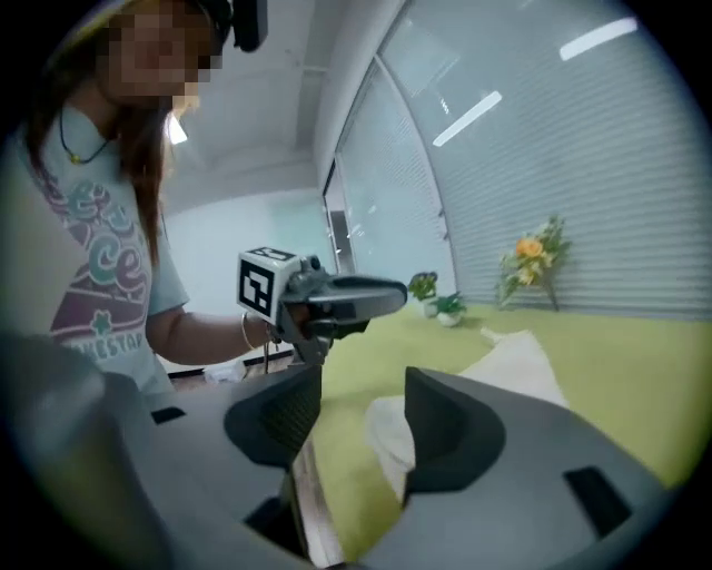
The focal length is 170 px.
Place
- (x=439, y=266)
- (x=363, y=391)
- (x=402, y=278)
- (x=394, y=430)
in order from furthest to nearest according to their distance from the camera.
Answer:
(x=402, y=278)
(x=439, y=266)
(x=363, y=391)
(x=394, y=430)

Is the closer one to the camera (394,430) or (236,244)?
(394,430)

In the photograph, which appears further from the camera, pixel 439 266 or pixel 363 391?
pixel 439 266

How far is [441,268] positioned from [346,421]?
667 mm

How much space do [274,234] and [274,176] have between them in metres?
0.98

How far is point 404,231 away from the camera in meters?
0.87

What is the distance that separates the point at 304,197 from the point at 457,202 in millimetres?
2408

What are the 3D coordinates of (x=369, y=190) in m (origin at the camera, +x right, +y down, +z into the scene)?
(0.068, -0.682, 1.118)

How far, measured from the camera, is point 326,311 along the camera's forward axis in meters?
0.16

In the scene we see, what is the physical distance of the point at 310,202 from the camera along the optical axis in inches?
93.30

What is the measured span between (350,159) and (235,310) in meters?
2.28

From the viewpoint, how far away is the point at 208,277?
6.004 feet

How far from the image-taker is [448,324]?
0.42 m

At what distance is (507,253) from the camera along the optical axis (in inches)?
16.08

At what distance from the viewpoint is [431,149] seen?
0.56 m

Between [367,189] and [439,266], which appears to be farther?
[367,189]

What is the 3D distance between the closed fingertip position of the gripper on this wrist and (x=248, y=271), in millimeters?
137

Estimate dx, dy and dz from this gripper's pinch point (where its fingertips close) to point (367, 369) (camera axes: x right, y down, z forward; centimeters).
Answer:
(2.2, 12.5, 22.5)

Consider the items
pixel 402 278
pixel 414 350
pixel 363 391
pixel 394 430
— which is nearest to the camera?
pixel 394 430

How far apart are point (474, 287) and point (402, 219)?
0.52 metres

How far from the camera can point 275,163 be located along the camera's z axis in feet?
7.14

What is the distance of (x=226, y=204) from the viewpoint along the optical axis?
1.92 meters

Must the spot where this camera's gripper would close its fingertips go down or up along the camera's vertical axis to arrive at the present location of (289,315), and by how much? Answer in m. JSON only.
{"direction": "up", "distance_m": 0.023}

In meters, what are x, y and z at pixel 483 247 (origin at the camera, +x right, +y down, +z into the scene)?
(0.422, -0.128, 0.494)

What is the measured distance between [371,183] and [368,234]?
383 mm

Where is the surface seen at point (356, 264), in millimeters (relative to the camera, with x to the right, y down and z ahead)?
(-39, -204, 1644)

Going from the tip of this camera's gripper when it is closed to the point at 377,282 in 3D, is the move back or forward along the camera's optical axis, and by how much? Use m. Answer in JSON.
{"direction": "forward", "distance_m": 0.107}
